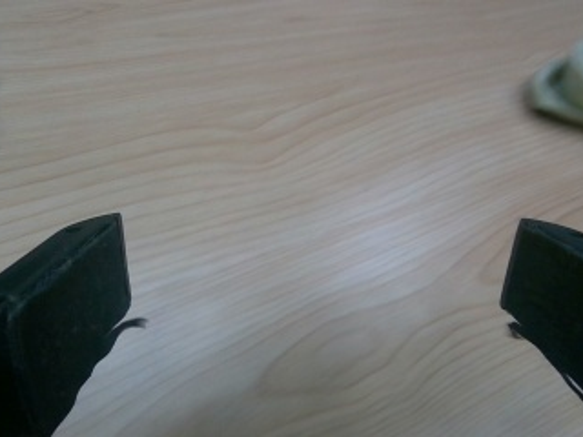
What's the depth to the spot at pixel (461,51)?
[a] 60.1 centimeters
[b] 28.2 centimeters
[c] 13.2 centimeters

b

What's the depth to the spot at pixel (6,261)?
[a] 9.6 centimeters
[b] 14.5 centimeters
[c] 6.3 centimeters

b

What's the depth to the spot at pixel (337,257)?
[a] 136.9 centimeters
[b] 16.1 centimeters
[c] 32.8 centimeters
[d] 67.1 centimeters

b

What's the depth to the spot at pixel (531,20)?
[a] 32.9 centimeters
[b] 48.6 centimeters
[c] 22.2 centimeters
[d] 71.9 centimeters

a

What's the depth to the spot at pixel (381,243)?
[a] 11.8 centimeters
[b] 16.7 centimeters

b

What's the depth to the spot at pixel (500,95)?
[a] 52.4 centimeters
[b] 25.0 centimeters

b

